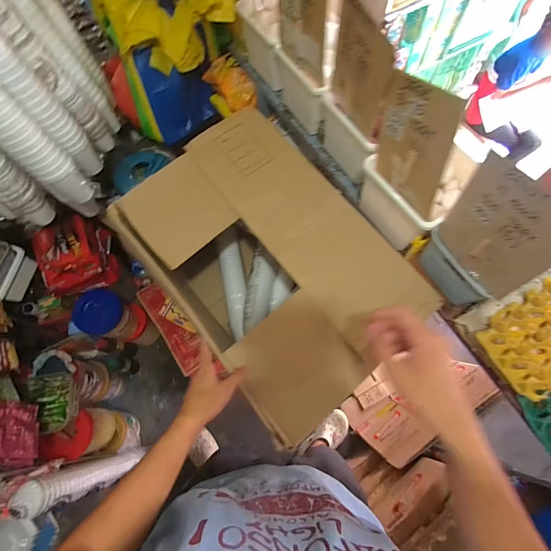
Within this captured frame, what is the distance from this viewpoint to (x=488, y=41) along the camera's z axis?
1.857 m

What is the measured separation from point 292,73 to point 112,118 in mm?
506

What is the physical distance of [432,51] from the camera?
5.384ft

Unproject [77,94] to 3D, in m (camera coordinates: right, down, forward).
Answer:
(-0.462, -0.422, 0.707)

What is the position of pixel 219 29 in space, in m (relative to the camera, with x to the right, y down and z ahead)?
(-0.157, -0.687, 0.848)

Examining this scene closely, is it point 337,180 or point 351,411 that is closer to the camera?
point 337,180

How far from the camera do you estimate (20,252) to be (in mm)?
939

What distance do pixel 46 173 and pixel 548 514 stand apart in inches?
45.20

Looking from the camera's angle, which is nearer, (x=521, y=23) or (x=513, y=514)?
(x=513, y=514)

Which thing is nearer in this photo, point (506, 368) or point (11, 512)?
point (506, 368)

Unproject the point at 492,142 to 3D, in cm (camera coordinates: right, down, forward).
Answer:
(147.0, -89.7, 205.0)

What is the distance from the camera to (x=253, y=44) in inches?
31.01

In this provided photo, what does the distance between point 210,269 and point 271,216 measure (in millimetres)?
458

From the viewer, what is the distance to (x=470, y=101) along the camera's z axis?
2.042m

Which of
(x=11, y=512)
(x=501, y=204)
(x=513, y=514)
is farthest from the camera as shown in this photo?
(x=11, y=512)

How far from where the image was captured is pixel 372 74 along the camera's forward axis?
0.485 meters

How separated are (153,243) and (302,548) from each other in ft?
1.879

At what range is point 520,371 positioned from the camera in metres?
0.504

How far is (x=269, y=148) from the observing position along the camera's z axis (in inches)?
27.87

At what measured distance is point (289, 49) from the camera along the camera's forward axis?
2.157 ft

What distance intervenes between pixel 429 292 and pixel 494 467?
1.102 feet

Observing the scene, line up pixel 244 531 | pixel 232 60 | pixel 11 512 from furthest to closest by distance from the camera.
pixel 232 60
pixel 11 512
pixel 244 531

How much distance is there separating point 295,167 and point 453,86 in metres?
2.036
